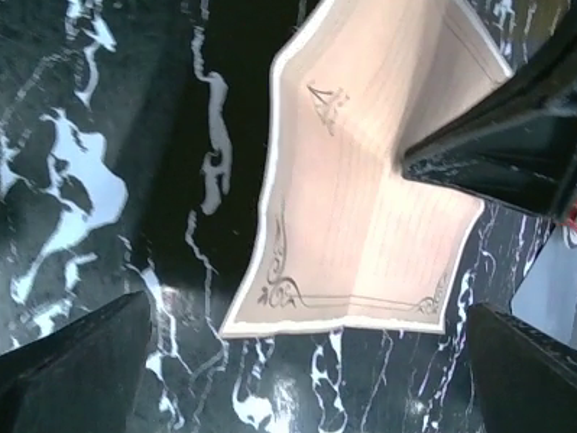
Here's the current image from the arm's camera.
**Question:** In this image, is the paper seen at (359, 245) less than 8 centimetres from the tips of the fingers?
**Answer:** No.

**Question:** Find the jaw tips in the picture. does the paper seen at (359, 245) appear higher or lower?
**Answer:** Higher.

